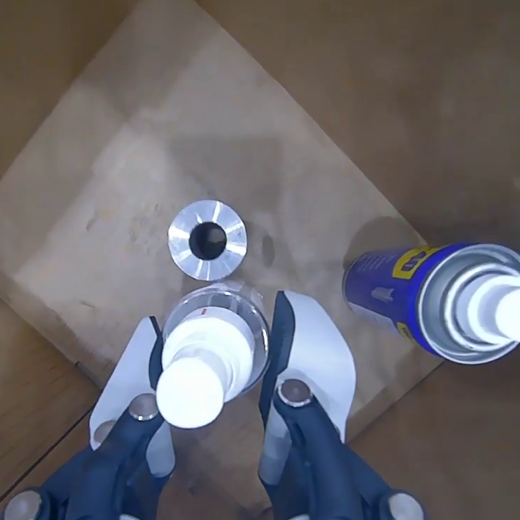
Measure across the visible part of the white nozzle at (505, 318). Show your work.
True size ≈ 2.2 cm
Edge pixels: (505, 274), (505, 343)
Size in the image = 343 - 274 = 69 px
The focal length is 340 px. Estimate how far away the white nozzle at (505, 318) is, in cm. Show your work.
Distance from the camera = focal length × true size / size in the image = 340 × 2.2 / 69 = 10.8 cm
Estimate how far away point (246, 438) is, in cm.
23.5
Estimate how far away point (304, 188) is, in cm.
20.3
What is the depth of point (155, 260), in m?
0.218
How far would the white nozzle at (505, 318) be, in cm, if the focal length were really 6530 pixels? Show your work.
Distance from the camera = focal length × true size / size in the image = 6530 × 2.2 / 69 = 208.2 cm
